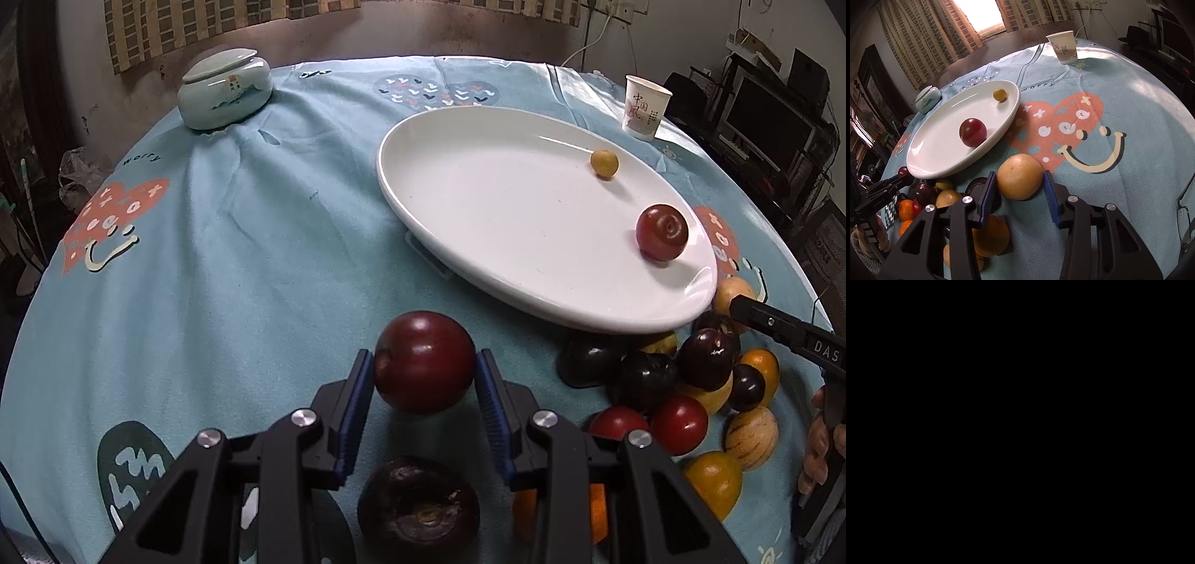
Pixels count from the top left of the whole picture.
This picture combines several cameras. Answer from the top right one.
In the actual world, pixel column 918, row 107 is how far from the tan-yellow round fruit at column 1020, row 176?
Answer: ~58.8 centimeters
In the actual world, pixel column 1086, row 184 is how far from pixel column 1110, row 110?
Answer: ~10.5 centimeters
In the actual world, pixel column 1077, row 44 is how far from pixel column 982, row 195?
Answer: ~52.7 centimeters
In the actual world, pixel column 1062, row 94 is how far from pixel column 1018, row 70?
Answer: ~18.5 centimeters
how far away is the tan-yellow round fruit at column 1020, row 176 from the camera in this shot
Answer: ~10.9 centimeters
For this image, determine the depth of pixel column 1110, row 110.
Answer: ~14.3 centimeters
